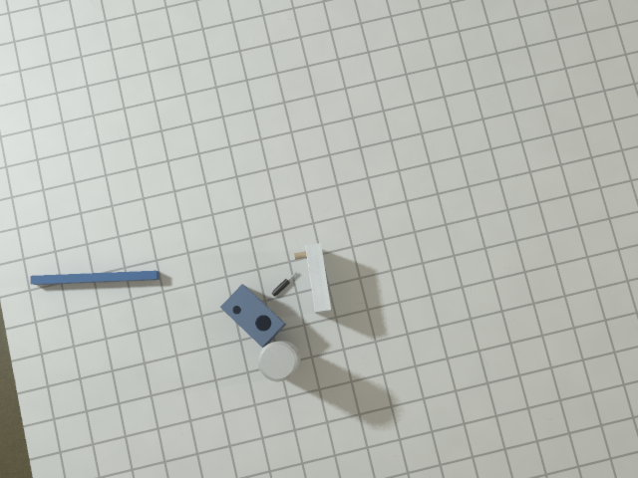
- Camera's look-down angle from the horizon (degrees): 83 deg
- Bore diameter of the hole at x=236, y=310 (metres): 0.012 m
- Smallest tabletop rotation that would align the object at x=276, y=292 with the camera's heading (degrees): 48 deg
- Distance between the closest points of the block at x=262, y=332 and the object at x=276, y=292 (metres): 0.018 m
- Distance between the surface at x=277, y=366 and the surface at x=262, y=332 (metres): 0.087 m
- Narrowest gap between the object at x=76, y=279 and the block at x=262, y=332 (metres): 0.111 m
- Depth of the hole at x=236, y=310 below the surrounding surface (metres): 0.011 m
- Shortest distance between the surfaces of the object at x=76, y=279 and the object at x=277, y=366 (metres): 0.197 m
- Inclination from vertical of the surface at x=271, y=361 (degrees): 90 deg
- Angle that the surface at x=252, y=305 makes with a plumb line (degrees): 90 deg
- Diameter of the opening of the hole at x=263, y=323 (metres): 0.023 m
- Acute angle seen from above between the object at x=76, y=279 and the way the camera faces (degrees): 89 deg
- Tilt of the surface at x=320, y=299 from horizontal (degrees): 0 deg
